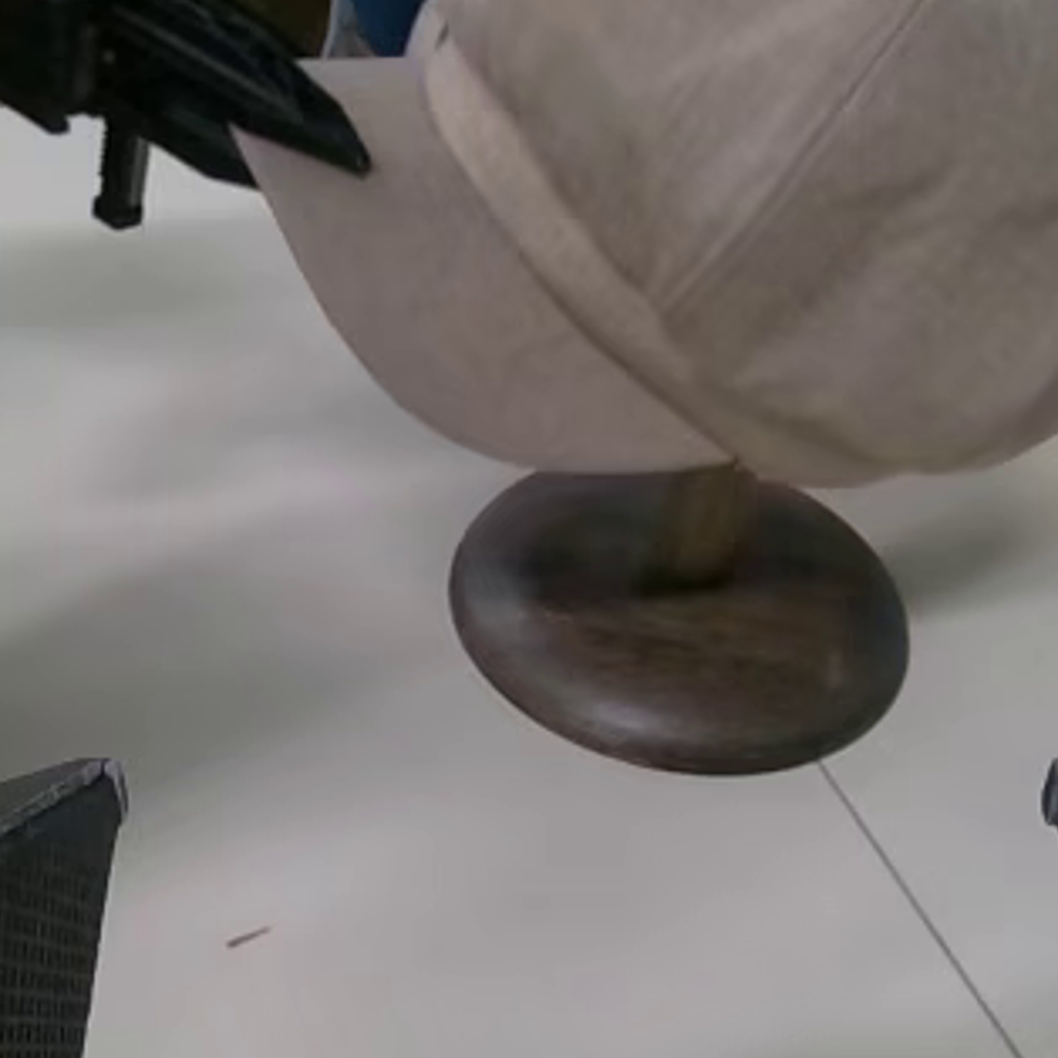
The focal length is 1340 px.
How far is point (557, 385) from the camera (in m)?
0.333
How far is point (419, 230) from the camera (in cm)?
32.7
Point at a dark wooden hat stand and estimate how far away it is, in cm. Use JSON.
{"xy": [692, 621], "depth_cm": 42.3}
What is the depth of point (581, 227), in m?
0.304
